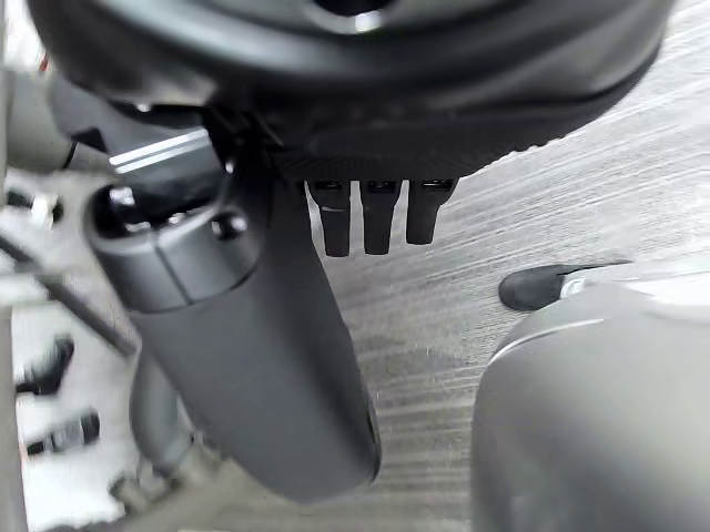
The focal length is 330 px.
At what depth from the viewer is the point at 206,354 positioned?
5.7 cm

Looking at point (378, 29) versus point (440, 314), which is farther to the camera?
point (440, 314)

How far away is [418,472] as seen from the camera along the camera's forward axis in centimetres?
62.9

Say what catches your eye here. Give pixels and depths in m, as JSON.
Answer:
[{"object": "floor", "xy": [576, 187], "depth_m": 0.534}]

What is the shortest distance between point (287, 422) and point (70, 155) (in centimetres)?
30.9

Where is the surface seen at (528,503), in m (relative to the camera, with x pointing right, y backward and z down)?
(0.070, -0.136, 0.097)

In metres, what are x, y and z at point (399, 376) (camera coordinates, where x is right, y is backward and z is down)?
(0.078, -0.648, 0.209)

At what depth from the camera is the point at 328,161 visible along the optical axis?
67 millimetres

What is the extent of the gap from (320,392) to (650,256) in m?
0.612

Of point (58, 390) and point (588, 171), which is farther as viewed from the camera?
point (58, 390)

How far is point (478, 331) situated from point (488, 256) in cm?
13.4

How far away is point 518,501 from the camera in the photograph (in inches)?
5.50

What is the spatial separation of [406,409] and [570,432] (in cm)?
54.6

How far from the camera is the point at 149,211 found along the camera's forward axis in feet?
0.175

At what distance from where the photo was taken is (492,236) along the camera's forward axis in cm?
58.4

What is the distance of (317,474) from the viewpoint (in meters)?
0.085

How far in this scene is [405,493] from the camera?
2.095 feet

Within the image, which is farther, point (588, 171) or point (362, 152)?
point (588, 171)
